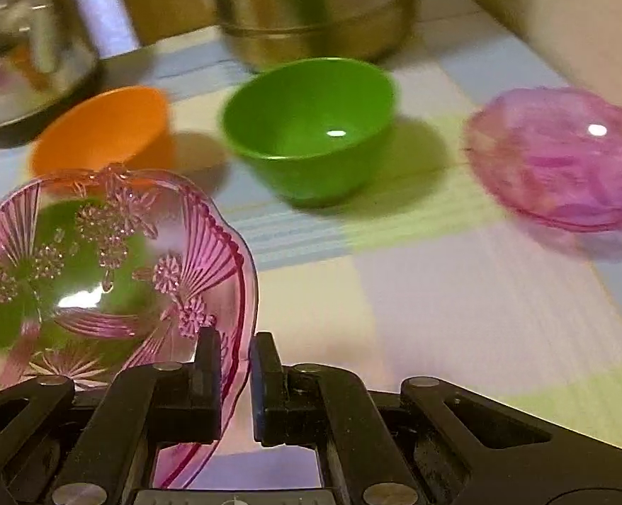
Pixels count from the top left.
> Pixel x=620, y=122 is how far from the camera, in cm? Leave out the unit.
40.5
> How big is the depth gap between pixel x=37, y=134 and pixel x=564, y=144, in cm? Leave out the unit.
16.9
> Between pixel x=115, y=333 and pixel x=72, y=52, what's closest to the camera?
pixel x=115, y=333
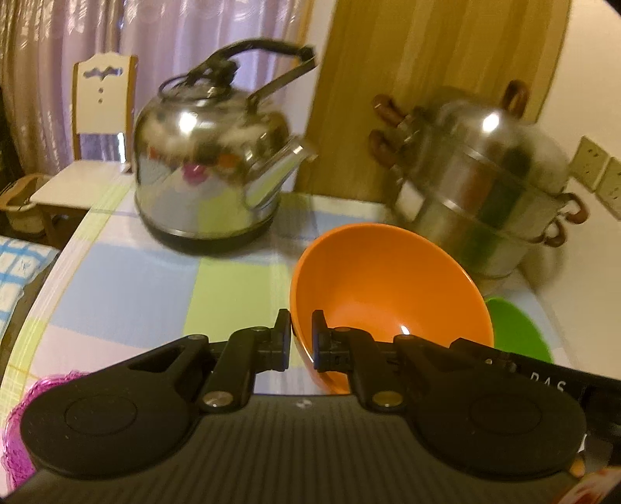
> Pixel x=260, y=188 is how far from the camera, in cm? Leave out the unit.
31.8
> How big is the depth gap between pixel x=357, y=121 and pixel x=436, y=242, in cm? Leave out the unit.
10.0
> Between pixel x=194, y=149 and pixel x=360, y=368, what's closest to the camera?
pixel x=360, y=368
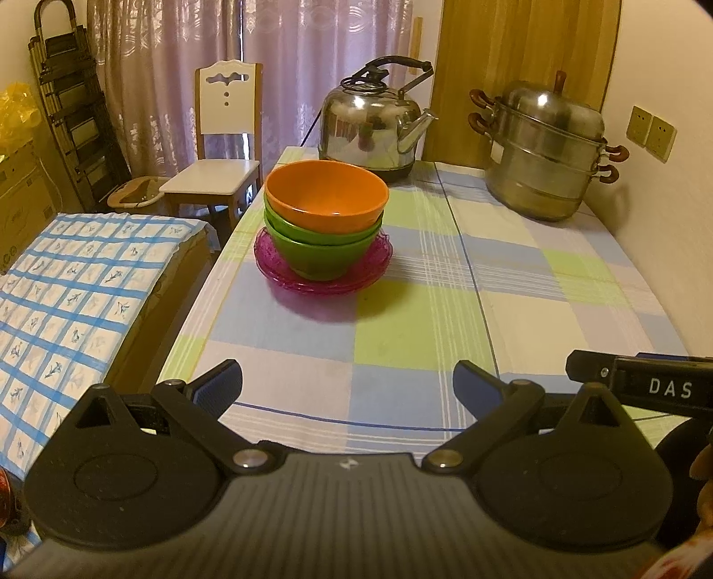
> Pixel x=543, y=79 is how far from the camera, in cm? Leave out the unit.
62.8
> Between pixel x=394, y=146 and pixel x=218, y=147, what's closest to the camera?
pixel x=394, y=146
